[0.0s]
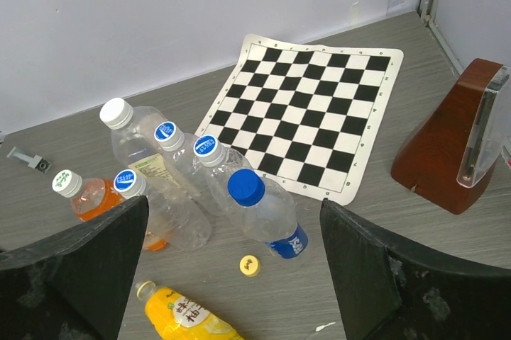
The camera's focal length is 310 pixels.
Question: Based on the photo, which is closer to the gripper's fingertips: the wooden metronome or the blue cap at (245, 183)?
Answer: the blue cap

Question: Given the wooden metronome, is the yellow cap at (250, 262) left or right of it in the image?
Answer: left

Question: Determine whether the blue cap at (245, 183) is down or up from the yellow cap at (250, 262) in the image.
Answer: up

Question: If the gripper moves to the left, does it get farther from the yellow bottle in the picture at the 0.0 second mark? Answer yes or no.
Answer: no

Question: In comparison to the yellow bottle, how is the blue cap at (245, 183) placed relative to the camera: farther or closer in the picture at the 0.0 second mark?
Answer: closer

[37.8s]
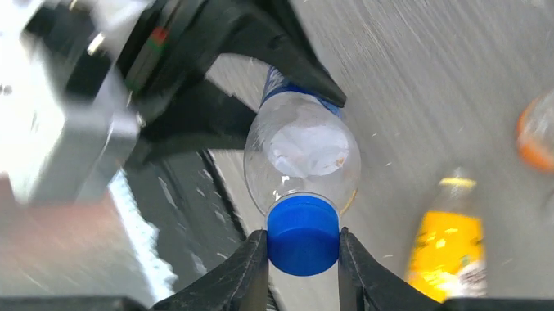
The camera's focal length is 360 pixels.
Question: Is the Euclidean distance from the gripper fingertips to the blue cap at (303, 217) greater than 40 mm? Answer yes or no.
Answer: no

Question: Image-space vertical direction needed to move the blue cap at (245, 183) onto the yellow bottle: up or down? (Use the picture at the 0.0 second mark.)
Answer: down

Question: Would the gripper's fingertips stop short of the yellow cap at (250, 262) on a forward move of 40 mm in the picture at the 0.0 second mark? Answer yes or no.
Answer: yes

